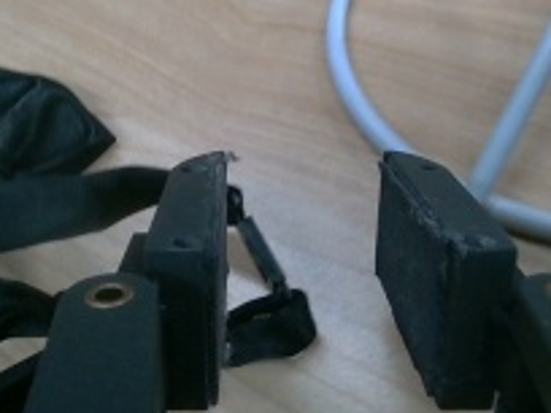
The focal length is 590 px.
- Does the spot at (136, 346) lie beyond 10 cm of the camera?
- no
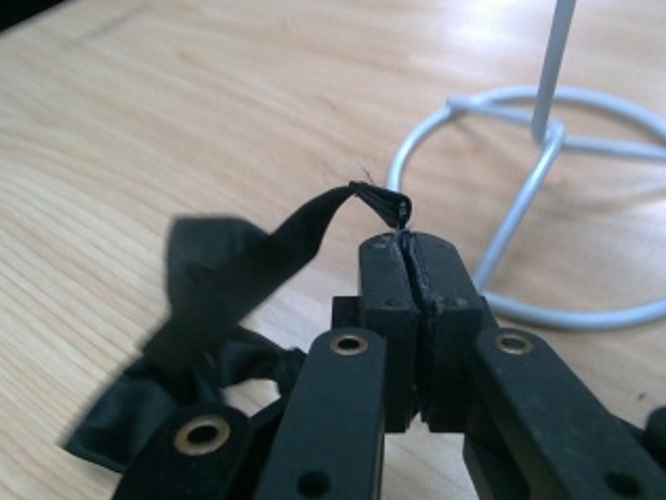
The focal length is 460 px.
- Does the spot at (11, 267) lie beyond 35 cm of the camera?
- no
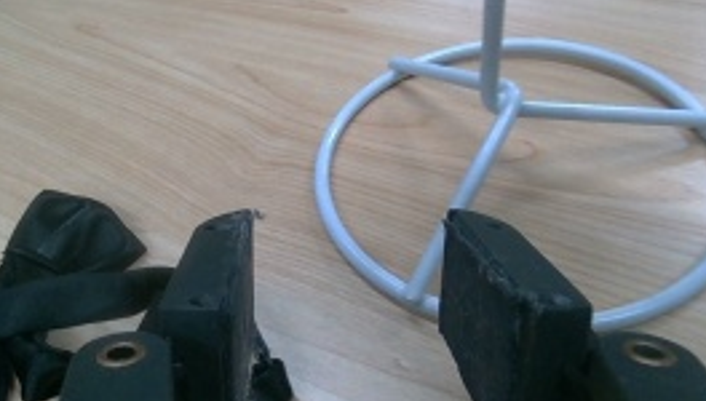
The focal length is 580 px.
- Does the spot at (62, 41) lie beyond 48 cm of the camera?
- no
